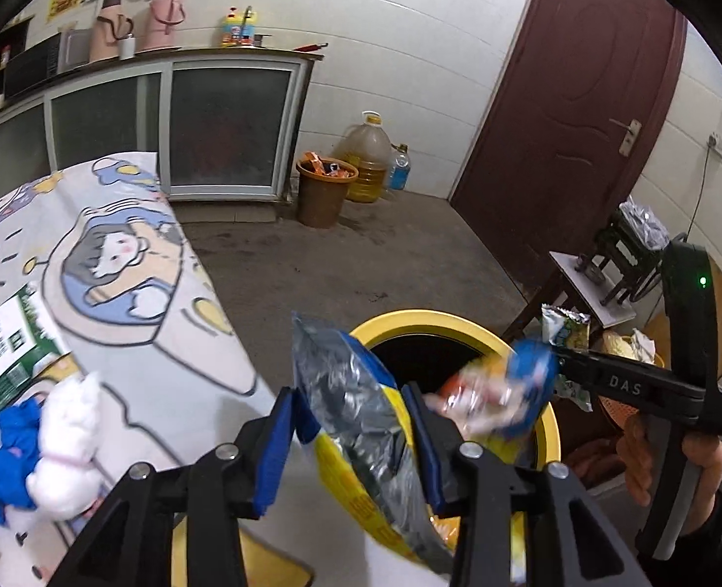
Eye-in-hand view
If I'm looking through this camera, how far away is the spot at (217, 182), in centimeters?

Roughly 107.6 cm

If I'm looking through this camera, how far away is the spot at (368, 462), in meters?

Roughly 0.080 m

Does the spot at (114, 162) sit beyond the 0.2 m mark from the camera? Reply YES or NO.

YES

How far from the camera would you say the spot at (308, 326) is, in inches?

Roughly 4.8 in

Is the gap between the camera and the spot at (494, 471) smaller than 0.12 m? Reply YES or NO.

YES

